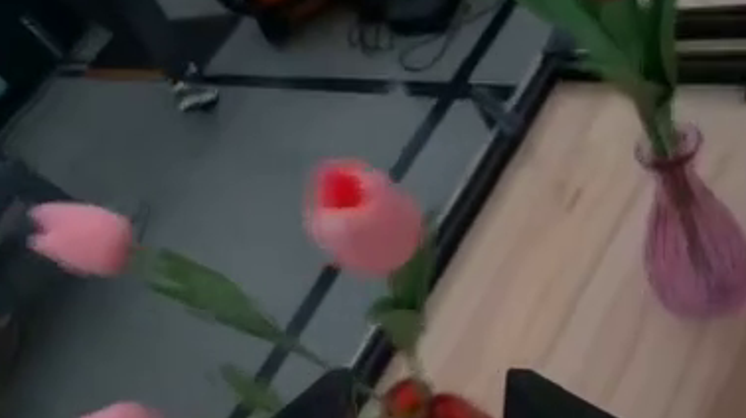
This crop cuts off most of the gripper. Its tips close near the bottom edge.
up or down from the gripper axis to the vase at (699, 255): down
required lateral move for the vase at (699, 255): right
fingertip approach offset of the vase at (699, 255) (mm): 300
